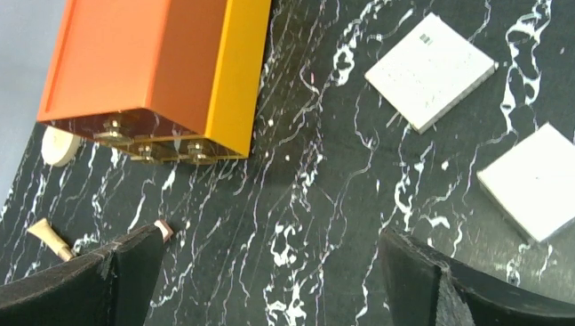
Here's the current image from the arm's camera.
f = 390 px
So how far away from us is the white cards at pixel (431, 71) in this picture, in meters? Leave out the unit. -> 0.337
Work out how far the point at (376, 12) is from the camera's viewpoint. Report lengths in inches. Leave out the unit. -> 15.7
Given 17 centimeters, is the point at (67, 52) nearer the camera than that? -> No.
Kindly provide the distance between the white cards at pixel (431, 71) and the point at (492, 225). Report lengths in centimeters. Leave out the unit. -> 13.8
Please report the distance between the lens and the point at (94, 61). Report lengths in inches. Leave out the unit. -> 14.5
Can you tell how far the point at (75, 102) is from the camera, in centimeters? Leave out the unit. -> 36.1
